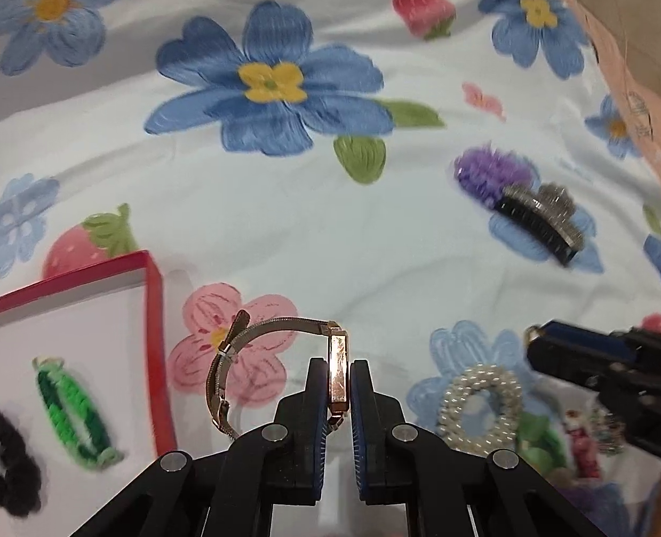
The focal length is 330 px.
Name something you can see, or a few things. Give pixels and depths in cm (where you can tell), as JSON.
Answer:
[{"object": "green braided bracelet", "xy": [73, 414]}, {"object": "rose-gold watch", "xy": [340, 376], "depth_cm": 11.1}, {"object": "black scrunchie", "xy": [1, 459]}, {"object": "red box", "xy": [154, 319], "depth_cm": 17.1}, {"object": "pearl bracelet", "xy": [480, 410]}]

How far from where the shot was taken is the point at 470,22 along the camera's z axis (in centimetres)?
40.8

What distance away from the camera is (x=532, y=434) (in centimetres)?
14.9

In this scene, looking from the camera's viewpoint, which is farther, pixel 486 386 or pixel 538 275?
pixel 538 275

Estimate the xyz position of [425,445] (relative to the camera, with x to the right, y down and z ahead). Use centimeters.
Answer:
(2.3, 4.3, 6.9)

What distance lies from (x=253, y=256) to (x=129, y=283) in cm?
9.0

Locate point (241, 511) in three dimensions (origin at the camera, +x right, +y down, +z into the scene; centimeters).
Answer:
(-1.7, 4.6, 4.8)

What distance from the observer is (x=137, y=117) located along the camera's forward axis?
0.275m

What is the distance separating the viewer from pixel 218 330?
187 mm

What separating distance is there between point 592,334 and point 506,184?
18.0 cm

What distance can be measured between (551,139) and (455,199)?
0.328 metres

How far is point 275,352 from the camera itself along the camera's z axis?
0.596 feet

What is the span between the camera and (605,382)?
0.326 ft

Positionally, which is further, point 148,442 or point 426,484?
point 148,442

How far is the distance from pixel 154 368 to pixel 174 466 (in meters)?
0.108

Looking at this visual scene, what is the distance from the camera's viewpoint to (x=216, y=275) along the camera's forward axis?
0.206 m

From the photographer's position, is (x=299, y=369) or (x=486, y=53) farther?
(x=486, y=53)

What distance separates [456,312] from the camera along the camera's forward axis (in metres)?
0.206
